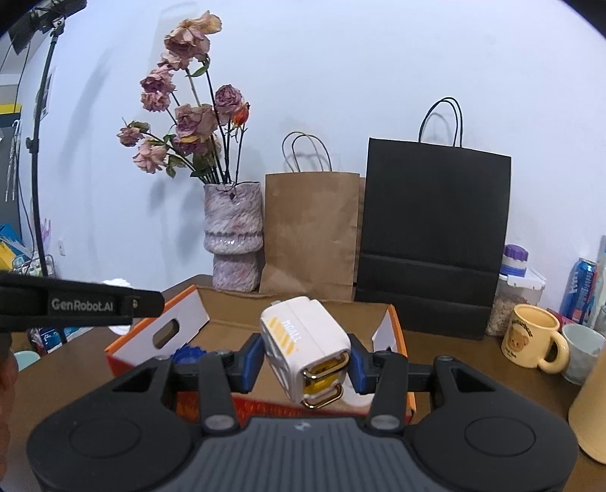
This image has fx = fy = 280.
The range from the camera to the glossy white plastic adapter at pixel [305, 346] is 12.0 centimeters.
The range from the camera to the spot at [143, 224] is 83.6 centimeters.
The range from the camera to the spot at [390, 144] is 42.6 centimeters.
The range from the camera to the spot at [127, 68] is 68.5 centimeters.
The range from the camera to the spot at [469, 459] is 3.9 centimeters.
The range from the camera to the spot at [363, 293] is 50.8 centimeters.
